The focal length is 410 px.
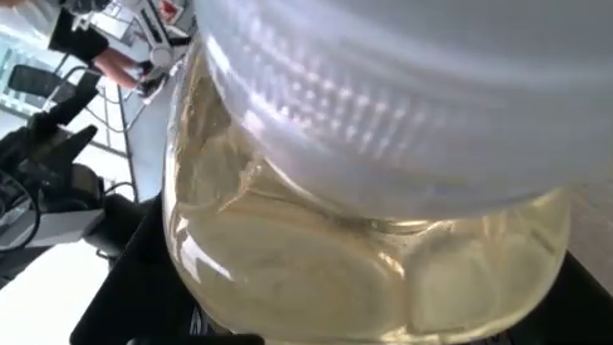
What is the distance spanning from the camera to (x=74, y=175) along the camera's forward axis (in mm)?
585

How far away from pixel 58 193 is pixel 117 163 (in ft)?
8.04

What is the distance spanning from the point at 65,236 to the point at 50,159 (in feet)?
0.39

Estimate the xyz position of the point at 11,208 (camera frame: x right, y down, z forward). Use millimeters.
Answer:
(-412, 51, 552)

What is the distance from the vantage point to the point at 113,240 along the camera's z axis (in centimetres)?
64.3

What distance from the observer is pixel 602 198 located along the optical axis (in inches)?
11.91

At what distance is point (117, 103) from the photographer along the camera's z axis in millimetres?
3334

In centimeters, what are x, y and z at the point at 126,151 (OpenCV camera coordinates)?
(-131.8, -15.7, 292.9)

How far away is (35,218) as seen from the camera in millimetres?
556

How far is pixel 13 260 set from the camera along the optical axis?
0.59 metres

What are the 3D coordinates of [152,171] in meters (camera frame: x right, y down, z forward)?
(-0.974, -0.009, 2.551)

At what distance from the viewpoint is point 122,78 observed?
2.88 meters

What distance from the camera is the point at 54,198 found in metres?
0.56

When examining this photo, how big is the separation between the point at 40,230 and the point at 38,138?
0.13 meters

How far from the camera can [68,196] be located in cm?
57.6
